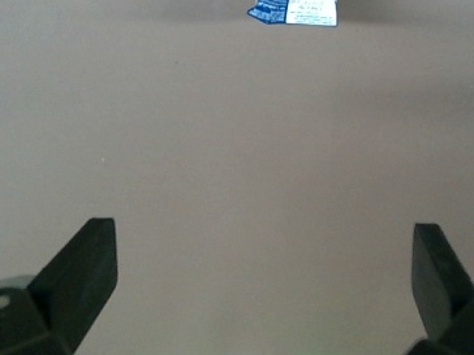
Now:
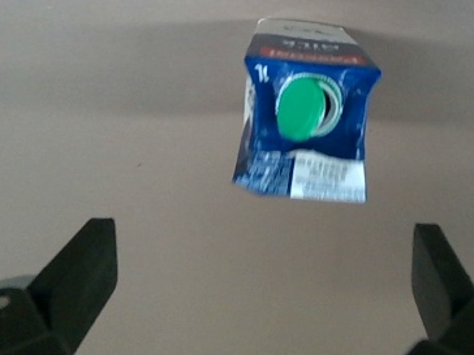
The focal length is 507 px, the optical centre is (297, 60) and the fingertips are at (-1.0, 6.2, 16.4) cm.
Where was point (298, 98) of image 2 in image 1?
out of view
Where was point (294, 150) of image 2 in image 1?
out of view
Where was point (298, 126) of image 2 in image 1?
out of view
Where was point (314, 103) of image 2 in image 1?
out of view
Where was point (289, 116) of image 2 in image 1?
out of view
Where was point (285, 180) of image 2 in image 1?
[283, 12]
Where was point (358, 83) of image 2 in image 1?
out of view
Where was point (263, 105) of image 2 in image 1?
out of view
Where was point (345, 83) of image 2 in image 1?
out of view
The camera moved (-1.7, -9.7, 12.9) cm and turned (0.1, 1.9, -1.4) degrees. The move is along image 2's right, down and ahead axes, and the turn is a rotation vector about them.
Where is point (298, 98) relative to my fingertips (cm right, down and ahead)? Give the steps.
In image 1: out of view, so can't triangulate
Depth by eye ≈ 25.1 cm
Right of the camera = (x − centre x) × depth ÷ focal length = (298 − 297) × 25.1 ÷ 507 = 0.0 cm
Down from the camera = (y − centre y) × depth ÷ focal length = (98 − 60) × 25.1 ÷ 507 = 1.9 cm
Offset = (right, down, depth) − fingertips = (0.0, 1.9, 25.1) − (-1.0, 6.2, 16.4) = (1.0, -4.3, 8.7) cm
Would closing now pinch that exact spot? no
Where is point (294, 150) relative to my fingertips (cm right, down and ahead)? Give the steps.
In image 1: out of view, so can't triangulate
Depth by eye ≈ 25.9 cm
Right of the camera = (x − centre x) × depth ÷ focal length = (294 − 297) × 25.9 ÷ 507 = -0.2 cm
Down from the camera = (y − centre y) × depth ÷ focal length = (150 − 60) × 25.9 ÷ 507 = 4.6 cm
Offset = (right, down, depth) − fingertips = (-0.2, 4.6, 25.9) − (-1.0, 6.2, 16.4) = (0.8, -1.6, 9.5) cm
Would closing now pinch that exact spot? no
